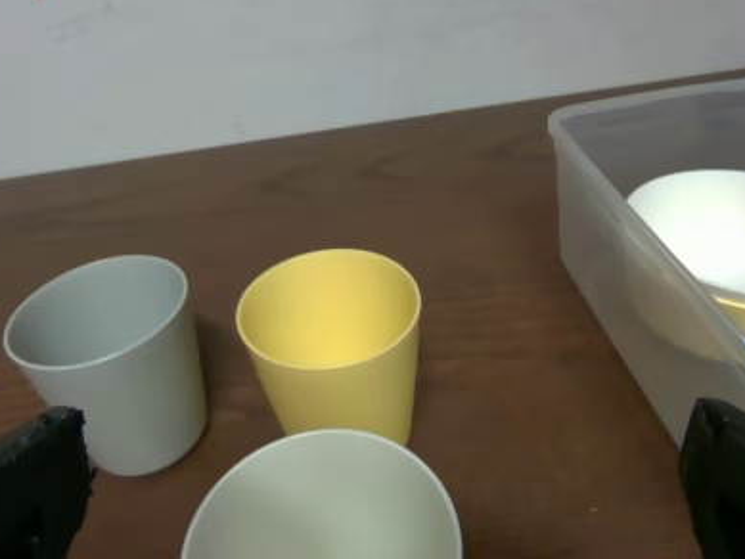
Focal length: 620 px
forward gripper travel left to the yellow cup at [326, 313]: 17.8 cm
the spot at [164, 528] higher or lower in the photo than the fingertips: Lower
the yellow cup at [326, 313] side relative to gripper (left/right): Left
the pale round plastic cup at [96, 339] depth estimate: 30.5 cm
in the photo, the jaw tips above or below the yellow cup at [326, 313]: Below
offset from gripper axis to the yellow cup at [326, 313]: 2.2 cm left, then 10.2 cm down
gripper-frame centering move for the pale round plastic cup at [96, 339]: 13.6 cm left, then 11.7 cm down
